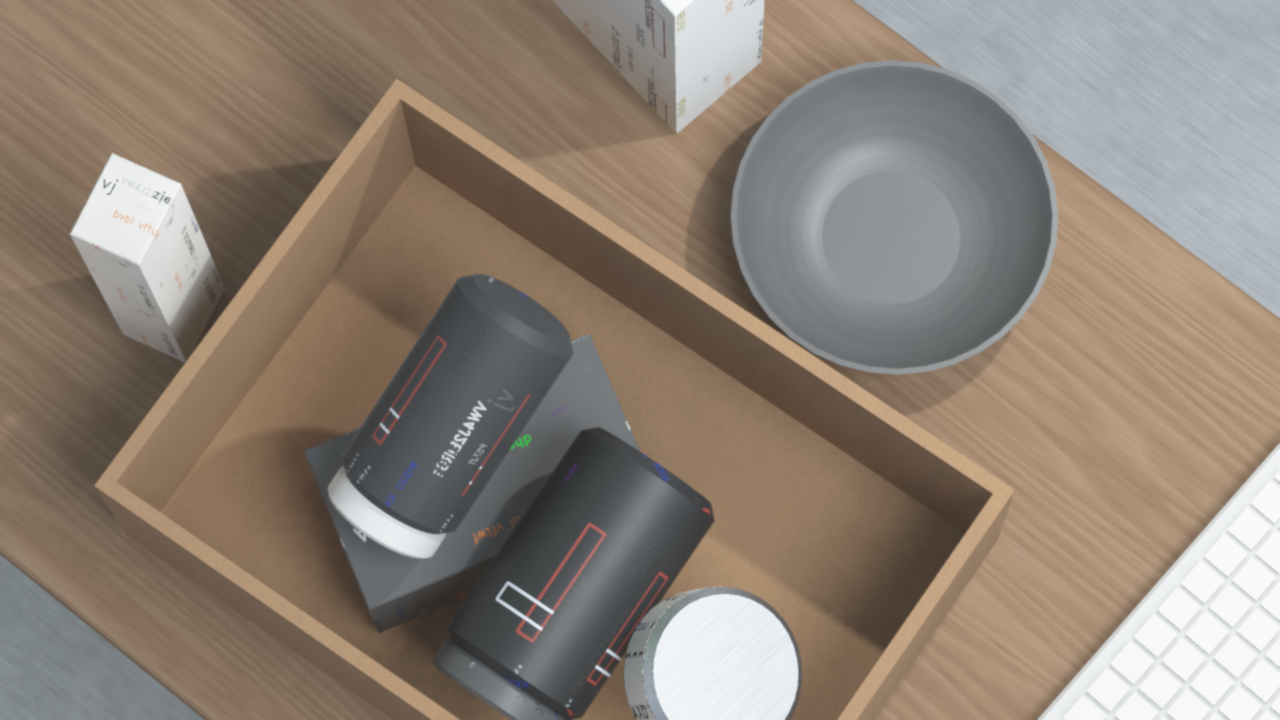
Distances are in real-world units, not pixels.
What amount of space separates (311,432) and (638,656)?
0.856ft

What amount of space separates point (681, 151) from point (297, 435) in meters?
0.258

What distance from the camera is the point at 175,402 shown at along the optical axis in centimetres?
207.7

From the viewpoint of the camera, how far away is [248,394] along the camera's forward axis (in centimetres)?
219.8

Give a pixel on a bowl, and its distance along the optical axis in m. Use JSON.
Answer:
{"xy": [894, 217], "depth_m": 2.216}

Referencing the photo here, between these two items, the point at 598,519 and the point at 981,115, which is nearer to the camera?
the point at 598,519

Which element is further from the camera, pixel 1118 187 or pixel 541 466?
pixel 1118 187

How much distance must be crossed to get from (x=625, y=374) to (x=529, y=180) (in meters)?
0.146

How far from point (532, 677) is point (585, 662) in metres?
0.028

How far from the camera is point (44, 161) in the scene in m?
2.234

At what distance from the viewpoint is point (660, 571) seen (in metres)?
2.045

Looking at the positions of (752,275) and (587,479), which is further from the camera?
(752,275)

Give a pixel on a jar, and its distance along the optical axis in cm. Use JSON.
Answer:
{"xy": [450, 415], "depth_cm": 203.1}

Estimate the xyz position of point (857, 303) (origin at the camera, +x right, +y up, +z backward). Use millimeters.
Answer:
(116, 30, -2204)

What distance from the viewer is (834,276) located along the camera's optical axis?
2.208 m

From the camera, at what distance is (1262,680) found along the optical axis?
7.014 ft

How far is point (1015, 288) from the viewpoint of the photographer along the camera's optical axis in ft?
7.153

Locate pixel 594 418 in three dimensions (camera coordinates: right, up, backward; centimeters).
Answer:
(-2.3, -3.0, -212.2)

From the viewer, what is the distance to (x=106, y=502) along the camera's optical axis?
210.0cm
